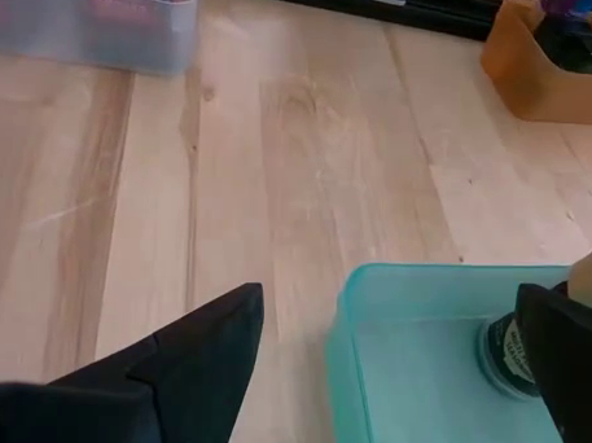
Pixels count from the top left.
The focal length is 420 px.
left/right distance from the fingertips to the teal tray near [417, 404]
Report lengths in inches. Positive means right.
+1
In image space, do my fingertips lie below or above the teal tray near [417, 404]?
above
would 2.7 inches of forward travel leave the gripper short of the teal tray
yes
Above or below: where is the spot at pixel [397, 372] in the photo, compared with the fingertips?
below
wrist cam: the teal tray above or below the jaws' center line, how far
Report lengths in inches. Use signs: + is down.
+5
